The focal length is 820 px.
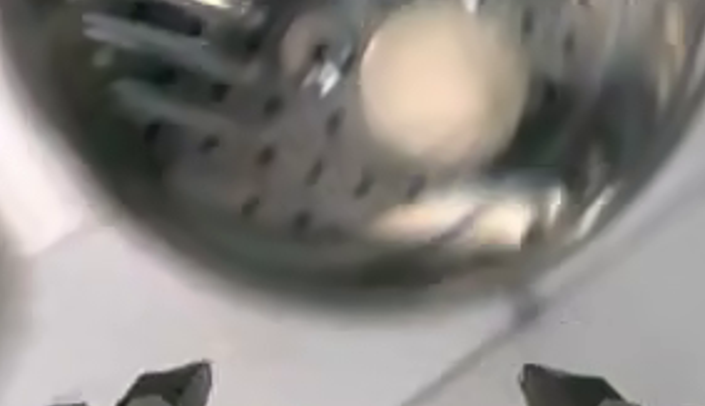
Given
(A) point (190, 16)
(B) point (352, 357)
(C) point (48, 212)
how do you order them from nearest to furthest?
1. (A) point (190, 16)
2. (C) point (48, 212)
3. (B) point (352, 357)

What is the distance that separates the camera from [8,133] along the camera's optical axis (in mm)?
467

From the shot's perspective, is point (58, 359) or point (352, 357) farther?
point (352, 357)

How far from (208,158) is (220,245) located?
0.135ft

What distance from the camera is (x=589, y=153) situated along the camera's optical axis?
364mm

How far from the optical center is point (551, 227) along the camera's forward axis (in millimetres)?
359

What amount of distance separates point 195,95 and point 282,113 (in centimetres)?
3.9

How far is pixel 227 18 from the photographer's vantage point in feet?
1.16

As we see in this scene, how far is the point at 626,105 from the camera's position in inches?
14.20

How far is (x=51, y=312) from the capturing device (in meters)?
0.50

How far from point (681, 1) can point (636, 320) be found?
0.34 m

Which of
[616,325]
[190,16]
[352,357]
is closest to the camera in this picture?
[190,16]

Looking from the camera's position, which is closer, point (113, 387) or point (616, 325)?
point (113, 387)

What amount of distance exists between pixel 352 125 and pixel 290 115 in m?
0.03

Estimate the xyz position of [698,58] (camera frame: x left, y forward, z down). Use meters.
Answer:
(-0.146, 0.346, -0.061)

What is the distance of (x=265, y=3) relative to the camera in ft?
1.17

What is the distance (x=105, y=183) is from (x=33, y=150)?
0.19m

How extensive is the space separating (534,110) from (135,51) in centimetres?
18.2

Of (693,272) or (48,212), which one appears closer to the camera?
(48,212)

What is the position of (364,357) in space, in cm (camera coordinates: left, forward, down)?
(-0.8, 56.5, 10.6)

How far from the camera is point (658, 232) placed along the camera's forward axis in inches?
24.28

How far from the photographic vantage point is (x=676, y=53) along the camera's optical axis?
1.145 feet

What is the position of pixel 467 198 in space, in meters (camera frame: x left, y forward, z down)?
(-0.053, 0.380, -0.003)
